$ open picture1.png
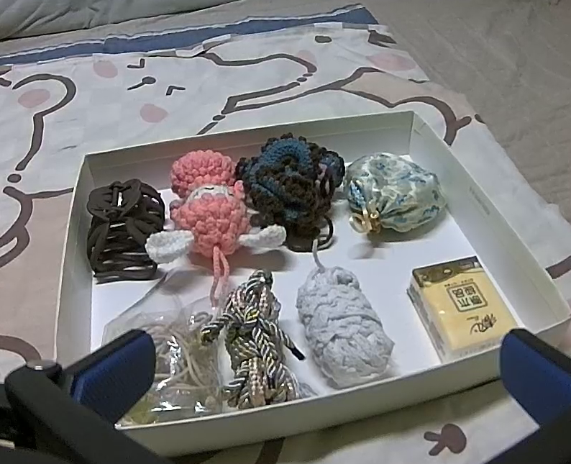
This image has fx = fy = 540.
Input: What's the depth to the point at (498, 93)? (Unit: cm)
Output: Around 65.9 cm.
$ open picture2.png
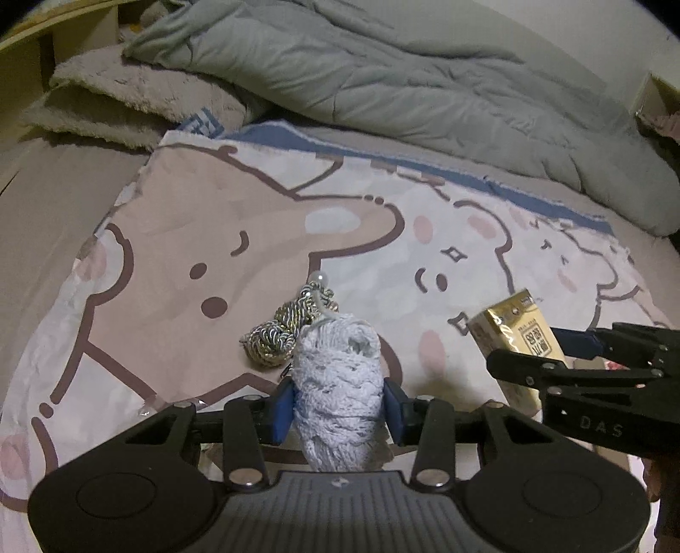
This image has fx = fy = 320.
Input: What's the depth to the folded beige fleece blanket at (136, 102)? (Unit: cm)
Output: Maybe 35.4 cm.
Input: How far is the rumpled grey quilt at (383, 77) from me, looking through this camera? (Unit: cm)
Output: About 51.0 cm.
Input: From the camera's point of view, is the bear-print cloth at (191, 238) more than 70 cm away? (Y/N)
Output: N
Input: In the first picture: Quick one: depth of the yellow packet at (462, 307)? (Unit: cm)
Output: Roughly 34.4 cm from the viewpoint.
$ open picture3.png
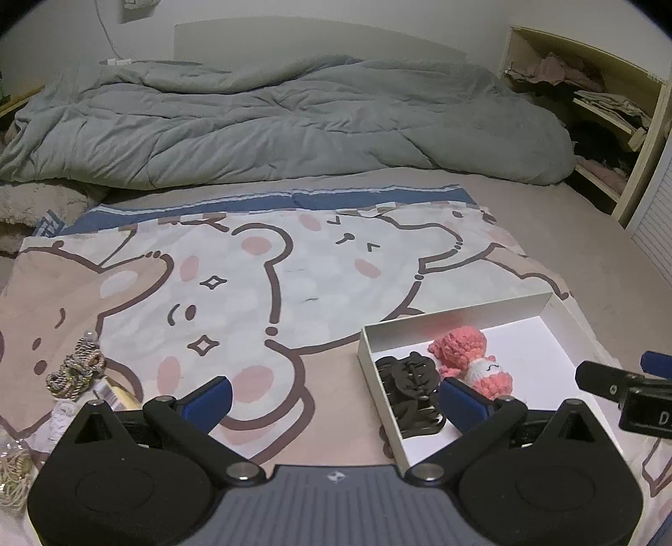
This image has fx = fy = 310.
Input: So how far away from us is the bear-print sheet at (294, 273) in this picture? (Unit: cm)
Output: Roughly 43.3 cm from the viewpoint.
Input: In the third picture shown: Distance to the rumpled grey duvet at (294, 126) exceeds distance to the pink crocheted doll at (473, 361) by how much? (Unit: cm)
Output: Roughly 33.4 cm farther from the camera.
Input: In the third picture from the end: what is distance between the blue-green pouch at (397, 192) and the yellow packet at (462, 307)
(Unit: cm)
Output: It's about 11.5 cm.
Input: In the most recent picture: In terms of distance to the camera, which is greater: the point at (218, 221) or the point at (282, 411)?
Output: The point at (218, 221) is farther.
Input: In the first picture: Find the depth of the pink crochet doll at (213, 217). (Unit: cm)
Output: Estimated at 39.1 cm.
